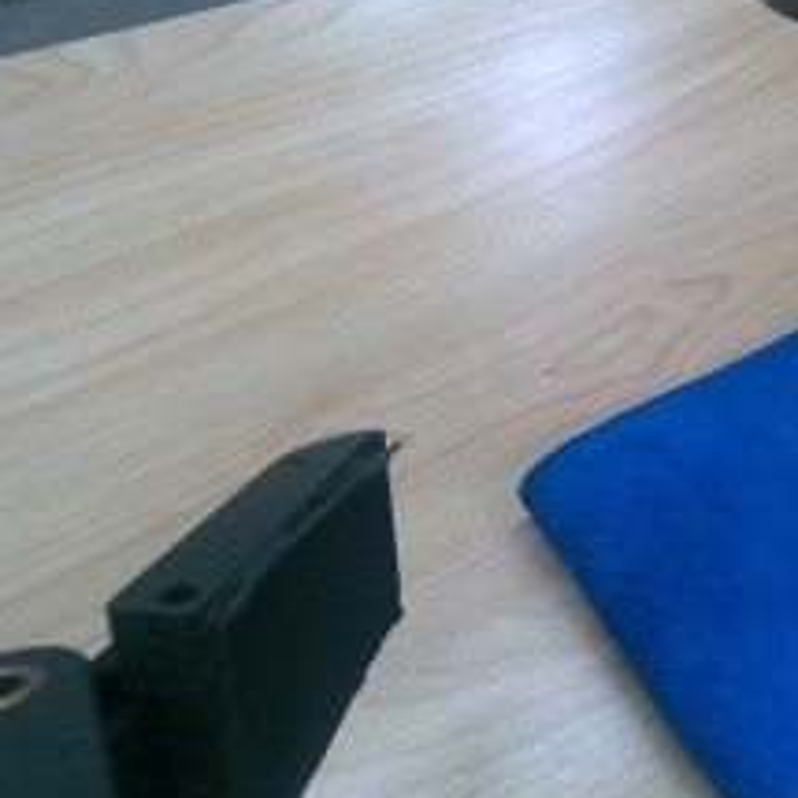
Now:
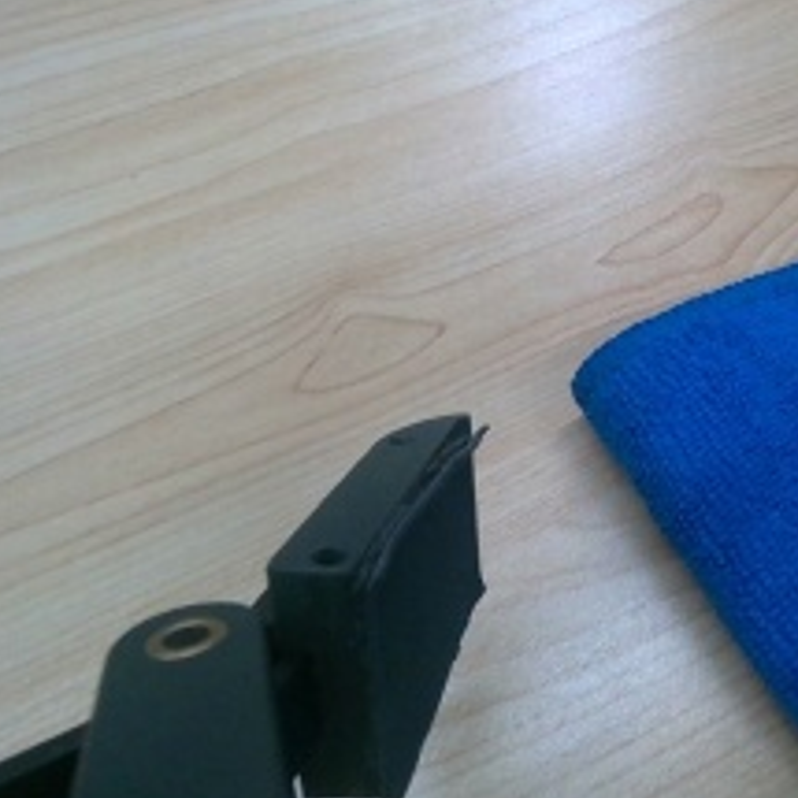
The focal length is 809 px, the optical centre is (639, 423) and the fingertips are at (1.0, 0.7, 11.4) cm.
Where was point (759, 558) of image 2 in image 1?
[676, 640]
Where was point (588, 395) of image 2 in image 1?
[531, 501]
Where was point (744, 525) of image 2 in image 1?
[663, 612]
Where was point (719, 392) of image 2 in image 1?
[642, 496]
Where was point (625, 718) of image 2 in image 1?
[567, 782]
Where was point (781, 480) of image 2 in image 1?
[697, 571]
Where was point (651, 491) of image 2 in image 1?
[587, 583]
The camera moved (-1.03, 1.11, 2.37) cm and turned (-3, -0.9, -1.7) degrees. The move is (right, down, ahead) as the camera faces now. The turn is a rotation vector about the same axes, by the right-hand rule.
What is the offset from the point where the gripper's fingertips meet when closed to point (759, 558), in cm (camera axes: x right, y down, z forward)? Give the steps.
In image 1: (676, 640)
Lens distortion: small
Corrected for the turn = (676, 640) rotated by (3, 0.9, 1.7) degrees = (682, 597)
Parallax in x = 682 - 759 = -77 px
Pixels from centre = 682 - 639 = 43 px
Depth = (focal length * move right - pixels from centre * move ahead) / parallax = (809 * (-1.03) - 43 * 2.37) / (-77) = (-833.27 - 101.91) / (-77) = -935.18 / (-77) = 12.1 cm
Right of the camera = (x - centre x) * depth / focal length = (759 - 639) * 12.1 / 809 = 1.8 cm
Down from the camera = (y - centre y) * depth / focal length = (558 - 423) * 12.1 / 809 = 2.0 cm
Offset = (right, down, depth) - fingertips = (1.8, 2.0, 12.1) - (1.0, 0.7, 11.4) = (0.8, 1.3, 0.7) cm
Is that point where the fingertips would close? maybe
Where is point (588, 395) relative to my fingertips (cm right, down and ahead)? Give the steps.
In image 1: (531, 501)
Lens distortion: small
Corrected for the turn = (531, 501) rotated by (3, 0.9, 1.7) degrees = (543, 455)
Parallax in y = 455 - 395 = 60 px
Pixels from centre = 455 - 423 = 32 px
Depth = (focal length * move down - pixels from centre * move ahead) / parallax = (809 * 1.11 - 32 * 2.37) / 60 = (897.99 - 75.84) / 60 = 822.15 / 60 = 13.7 cm
Right of the camera = (x - centre x) * depth / focal length = (588 - 639) * 13.7 / 809 = -0.9 cm
Down from the camera = (y - centre y) * depth / focal length = (395 - 423) * 13.7 / 809 = -0.5 cm
Offset = (right, down, depth) - fingertips = (-0.9, -0.5, 13.7) - (1.0, 0.7, 11.4) = (-1.9, -1.2, 2.3) cm
Is that point where the fingertips would close? no
